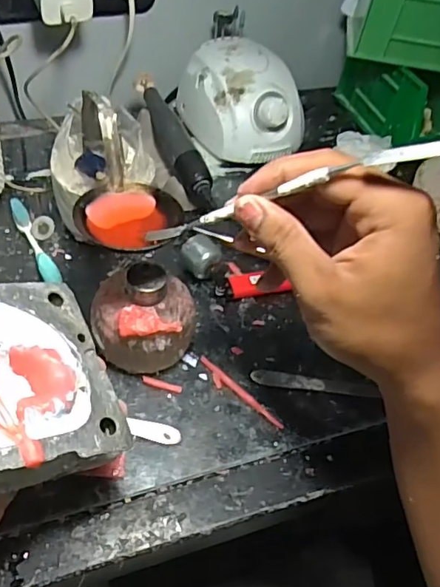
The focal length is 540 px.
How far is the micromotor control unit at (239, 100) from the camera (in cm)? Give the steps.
Endpoints: (239, 36), (239, 163)
Actual size ~ 13.8 cm
Apparent size = 163 - 36 = 127 px
Depth = focal length * actual size / apparent size = 540 * 13.8 / 127 = 58.7 cm
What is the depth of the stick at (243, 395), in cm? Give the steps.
Endpoints: (199, 359), (281, 429)
Actual size ~ 8.0 cm
Apparent size = sqrt((281 - 199)**2 + (429 - 359)**2) = 108 px
Depth = focal length * actual size / apparent size = 540 * 8.0 / 108 = 40.0 cm
